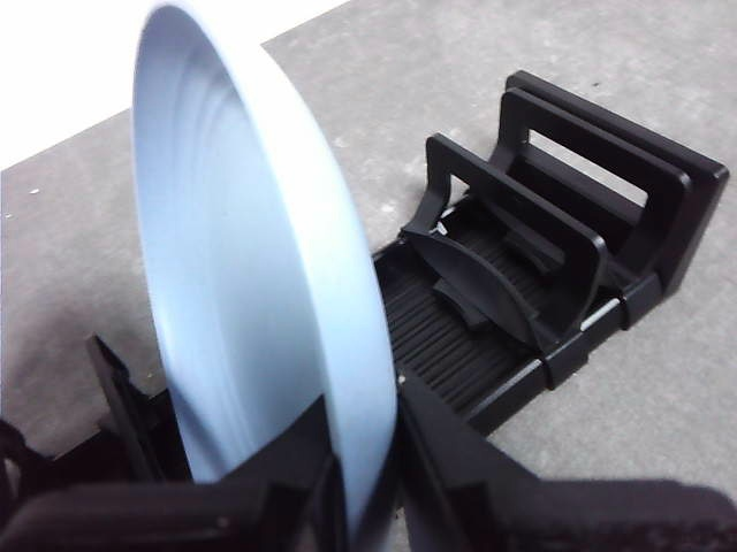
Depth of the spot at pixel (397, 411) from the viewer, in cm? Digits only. 10.7
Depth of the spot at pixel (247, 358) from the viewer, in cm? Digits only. 19.4
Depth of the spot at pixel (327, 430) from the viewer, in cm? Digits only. 9.5
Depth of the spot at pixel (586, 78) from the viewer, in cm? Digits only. 40.4
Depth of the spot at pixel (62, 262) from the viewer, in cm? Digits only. 36.9
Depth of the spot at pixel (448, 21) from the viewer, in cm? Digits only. 49.8
